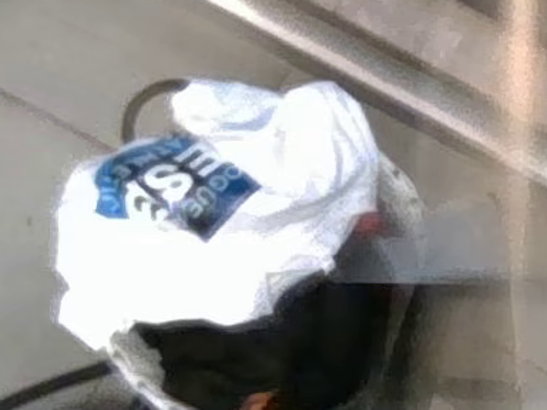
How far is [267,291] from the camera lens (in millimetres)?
980

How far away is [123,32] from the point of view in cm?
146.7

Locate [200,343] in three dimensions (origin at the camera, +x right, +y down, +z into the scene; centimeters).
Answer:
(-7.4, 15.4, 105.3)

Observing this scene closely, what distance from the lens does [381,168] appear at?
1.030 meters

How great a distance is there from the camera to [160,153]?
0.985 meters

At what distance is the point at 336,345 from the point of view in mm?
988

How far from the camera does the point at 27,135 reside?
1446 mm

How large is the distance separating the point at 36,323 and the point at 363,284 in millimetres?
566

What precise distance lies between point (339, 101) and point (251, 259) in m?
0.192

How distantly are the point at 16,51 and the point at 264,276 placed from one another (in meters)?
0.683

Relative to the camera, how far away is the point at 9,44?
4.857 ft

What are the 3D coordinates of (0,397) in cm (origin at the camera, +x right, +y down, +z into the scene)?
(-35.6, 26.4, 135.2)

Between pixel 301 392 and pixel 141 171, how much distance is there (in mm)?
279

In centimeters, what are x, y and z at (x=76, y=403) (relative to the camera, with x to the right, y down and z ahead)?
(-25.6, 27.2, 133.2)

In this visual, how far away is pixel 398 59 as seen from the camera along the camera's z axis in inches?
45.44

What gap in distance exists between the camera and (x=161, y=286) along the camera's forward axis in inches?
37.94

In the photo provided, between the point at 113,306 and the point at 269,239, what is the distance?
16.7 cm
